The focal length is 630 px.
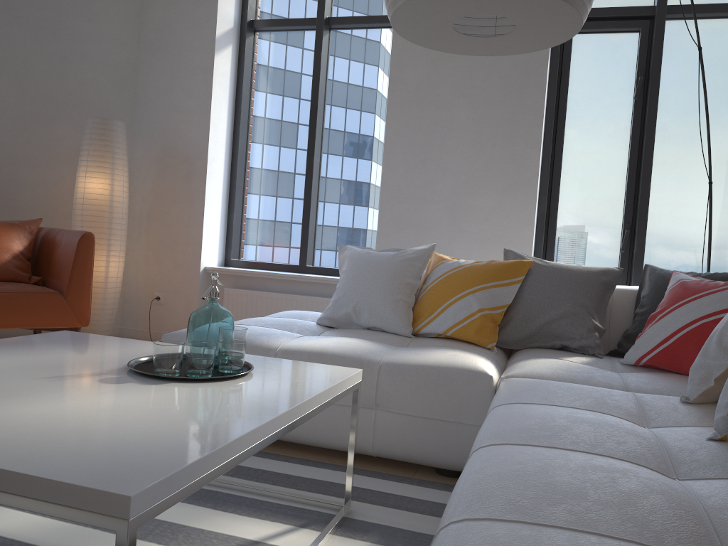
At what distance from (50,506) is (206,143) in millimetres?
3910

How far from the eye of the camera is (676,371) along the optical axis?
231cm

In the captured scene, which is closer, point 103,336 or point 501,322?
point 103,336

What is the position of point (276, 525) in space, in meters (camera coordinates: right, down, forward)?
(-0.25, 0.71, 1.77)

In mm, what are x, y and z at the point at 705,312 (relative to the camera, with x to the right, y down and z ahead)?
(1235, 143, 2279)

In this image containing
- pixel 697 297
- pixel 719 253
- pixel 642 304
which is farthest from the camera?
pixel 719 253

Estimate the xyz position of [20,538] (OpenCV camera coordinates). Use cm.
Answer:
(-86, 67, 159)

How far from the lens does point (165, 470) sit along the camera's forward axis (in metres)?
0.95

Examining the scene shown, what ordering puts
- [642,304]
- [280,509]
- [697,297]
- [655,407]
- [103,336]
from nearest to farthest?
1. [655,407]
2. [280,509]
3. [103,336]
4. [697,297]
5. [642,304]

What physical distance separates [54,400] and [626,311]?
94.9 inches

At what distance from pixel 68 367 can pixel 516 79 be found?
3.19 m

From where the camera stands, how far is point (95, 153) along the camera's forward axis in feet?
13.6

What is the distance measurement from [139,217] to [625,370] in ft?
11.8

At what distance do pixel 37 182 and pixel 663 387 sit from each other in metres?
4.16

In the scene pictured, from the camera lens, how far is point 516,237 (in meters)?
3.92

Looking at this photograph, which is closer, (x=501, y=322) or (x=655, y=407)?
(x=655, y=407)

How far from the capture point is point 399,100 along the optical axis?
4115mm

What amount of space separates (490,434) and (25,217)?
4.07m

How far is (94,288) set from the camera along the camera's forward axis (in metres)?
4.18

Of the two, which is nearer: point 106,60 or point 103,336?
point 103,336

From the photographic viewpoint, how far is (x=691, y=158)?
4053mm

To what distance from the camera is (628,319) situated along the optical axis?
2850 millimetres

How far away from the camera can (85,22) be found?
4.51m
